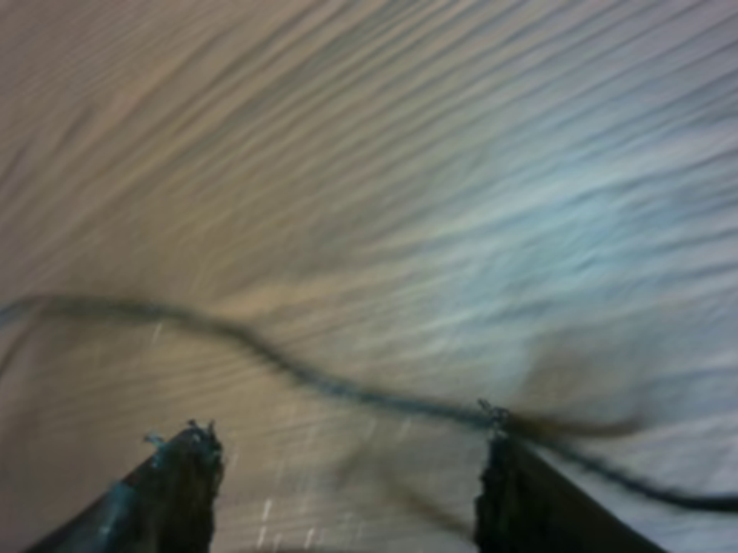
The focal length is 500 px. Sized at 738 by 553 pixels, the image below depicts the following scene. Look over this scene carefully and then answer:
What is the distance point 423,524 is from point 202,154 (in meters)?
0.175

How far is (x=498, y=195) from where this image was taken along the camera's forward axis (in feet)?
0.574

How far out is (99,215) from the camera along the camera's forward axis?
0.775 ft

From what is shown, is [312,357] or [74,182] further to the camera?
[74,182]

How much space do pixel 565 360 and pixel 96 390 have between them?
200 millimetres

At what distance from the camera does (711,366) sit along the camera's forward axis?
14.9 cm

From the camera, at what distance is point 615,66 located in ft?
0.549

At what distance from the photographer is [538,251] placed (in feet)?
0.553

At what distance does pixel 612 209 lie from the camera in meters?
0.163

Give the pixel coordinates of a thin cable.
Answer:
(300, 374)

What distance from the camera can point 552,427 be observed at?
161 mm

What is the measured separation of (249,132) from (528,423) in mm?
159

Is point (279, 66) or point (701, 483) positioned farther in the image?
point (279, 66)

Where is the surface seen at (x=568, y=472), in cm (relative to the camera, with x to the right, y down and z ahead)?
(6.3, 6.2, 15.8)

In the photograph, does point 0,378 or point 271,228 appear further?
point 0,378

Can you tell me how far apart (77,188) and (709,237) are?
266 mm

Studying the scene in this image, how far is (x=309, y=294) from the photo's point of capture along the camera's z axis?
0.194 meters

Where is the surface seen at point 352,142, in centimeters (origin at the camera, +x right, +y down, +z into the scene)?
(-0.6, -5.3, 19.6)
